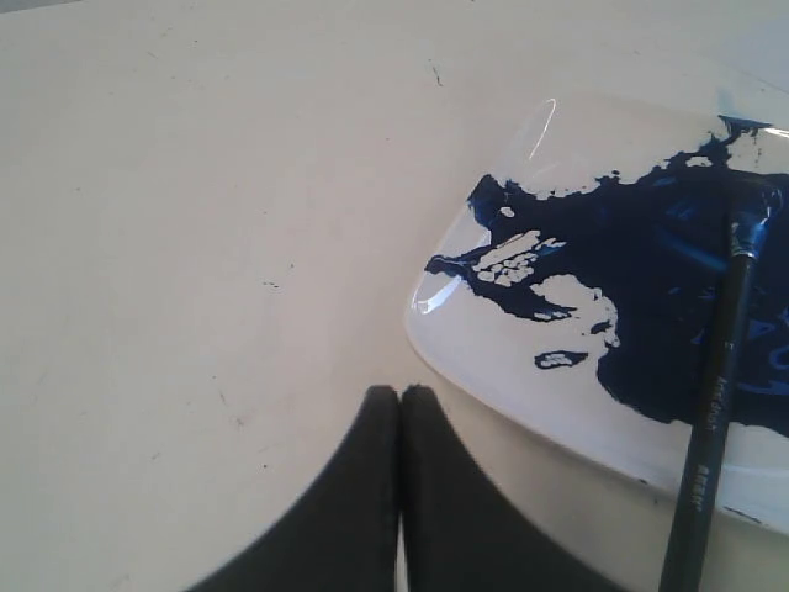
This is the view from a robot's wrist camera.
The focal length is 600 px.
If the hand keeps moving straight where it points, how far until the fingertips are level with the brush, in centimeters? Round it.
22 cm
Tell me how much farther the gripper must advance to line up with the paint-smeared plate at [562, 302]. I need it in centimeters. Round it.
17 cm
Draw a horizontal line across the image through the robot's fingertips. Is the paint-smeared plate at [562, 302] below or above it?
Above
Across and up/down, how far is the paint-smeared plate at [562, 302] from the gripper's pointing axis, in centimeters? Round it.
Right by 8 cm; down by 5 cm
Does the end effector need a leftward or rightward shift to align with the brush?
Right
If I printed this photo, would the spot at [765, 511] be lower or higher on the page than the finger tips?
Lower
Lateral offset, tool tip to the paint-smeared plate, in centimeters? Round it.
Right by 8 cm
